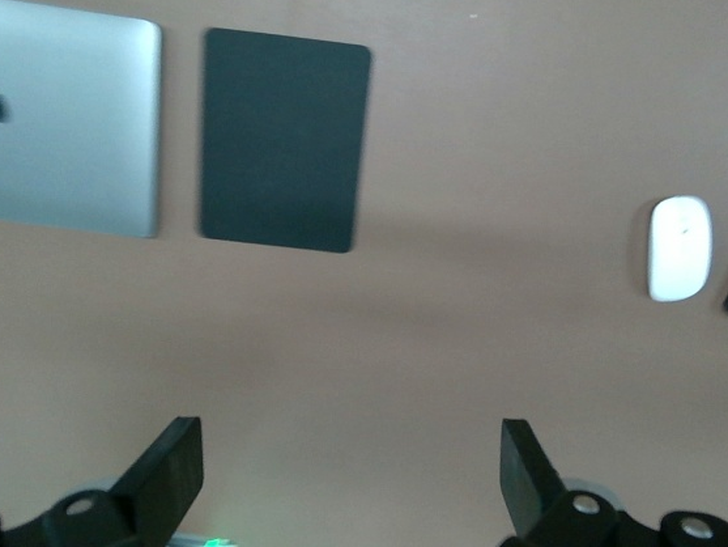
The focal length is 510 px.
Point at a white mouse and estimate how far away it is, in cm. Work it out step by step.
Pixel: (681, 220)
Opposite edges: (680, 196), (680, 300)
Apparent span = 300 - 196 = 104 px
True span: about 11.4 cm
Distance = focal length * true span / apparent span = 510 * 11.4 / 104 = 55.9 cm
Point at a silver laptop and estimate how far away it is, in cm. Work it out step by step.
Pixel: (59, 81)
Opposite edges: (55, 225), (62, 8)
Apparent span = sqrt((62 - 55)^2 + (225 - 8)^2) = 217 px
True span: about 20.8 cm
Distance = focal length * true span / apparent span = 510 * 20.8 / 217 = 48.9 cm
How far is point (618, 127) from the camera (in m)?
0.506
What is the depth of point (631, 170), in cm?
51.8
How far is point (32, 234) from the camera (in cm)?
52.5
